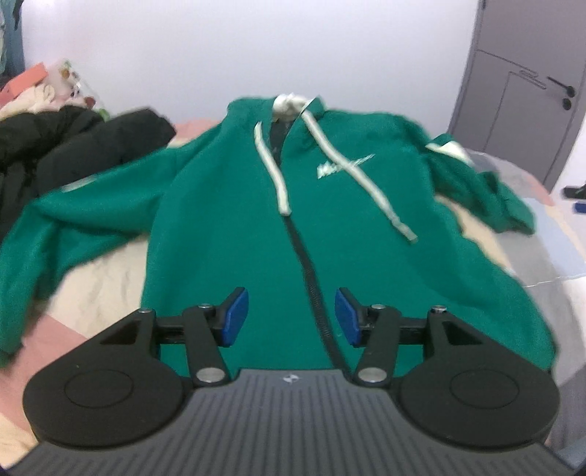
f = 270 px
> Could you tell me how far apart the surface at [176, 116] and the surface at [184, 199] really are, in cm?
148.4 centimeters
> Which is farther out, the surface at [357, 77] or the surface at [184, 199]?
The surface at [357, 77]
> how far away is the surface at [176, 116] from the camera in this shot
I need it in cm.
151.1 centimeters
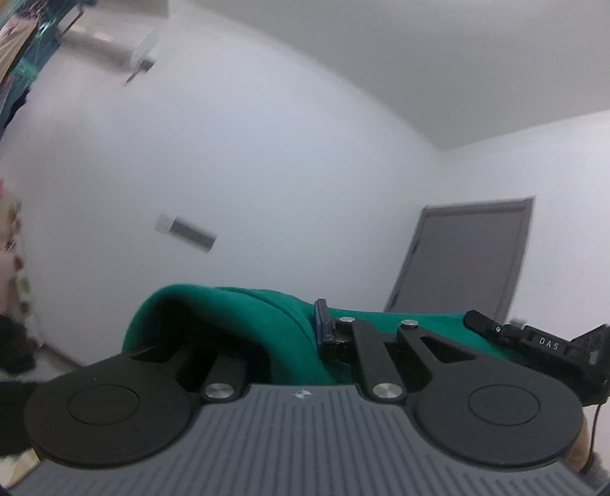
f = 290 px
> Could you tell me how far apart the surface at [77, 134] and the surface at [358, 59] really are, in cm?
194.4 centimeters
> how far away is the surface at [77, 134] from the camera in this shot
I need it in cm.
126.4 centimeters
